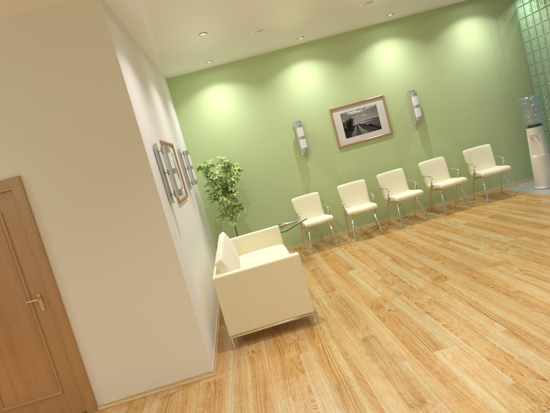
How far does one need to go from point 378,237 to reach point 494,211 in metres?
1.77

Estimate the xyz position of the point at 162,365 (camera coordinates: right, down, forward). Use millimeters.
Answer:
(-986, 1396, 4176)

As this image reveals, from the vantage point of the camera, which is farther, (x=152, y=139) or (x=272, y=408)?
(x=152, y=139)

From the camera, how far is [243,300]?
4.62 meters

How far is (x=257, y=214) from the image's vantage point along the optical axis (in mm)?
8251

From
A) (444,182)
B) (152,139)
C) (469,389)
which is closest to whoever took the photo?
(469,389)

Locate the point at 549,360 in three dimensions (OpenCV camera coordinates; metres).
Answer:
(1.78, 1.00, 3.09)

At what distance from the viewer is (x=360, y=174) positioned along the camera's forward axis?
8.35 metres

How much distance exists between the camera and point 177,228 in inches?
178

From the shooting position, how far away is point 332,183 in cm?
832

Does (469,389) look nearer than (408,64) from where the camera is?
Yes

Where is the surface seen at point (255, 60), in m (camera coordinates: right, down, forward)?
(-0.33, -2.45, 7.99)

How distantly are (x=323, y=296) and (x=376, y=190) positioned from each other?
3412 mm

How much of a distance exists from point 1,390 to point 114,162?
2188 millimetres

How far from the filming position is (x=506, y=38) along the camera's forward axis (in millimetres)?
8360

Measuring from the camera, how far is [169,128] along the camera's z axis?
6322 mm

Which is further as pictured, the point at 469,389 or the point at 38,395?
the point at 38,395

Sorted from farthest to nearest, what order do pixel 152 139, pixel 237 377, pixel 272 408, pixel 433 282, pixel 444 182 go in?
pixel 444 182 → pixel 433 282 → pixel 152 139 → pixel 237 377 → pixel 272 408

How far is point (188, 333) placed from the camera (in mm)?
4169

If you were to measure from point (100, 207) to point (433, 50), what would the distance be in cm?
657

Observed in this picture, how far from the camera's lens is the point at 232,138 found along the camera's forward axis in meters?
8.09

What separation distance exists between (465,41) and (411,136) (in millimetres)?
1888

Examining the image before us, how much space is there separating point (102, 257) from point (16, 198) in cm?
84
